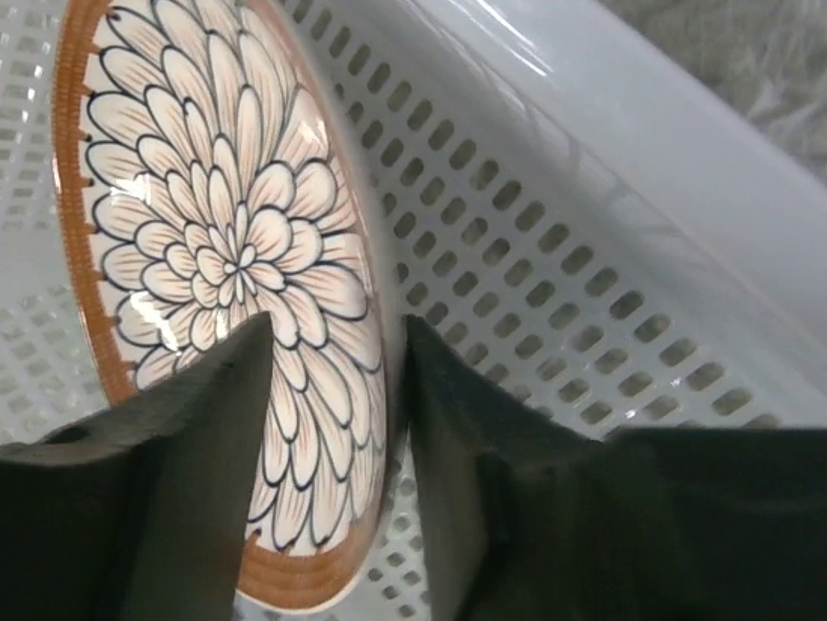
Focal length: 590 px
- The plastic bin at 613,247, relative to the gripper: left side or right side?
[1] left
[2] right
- 2
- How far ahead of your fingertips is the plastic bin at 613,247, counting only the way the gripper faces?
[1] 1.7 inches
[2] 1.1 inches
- 2
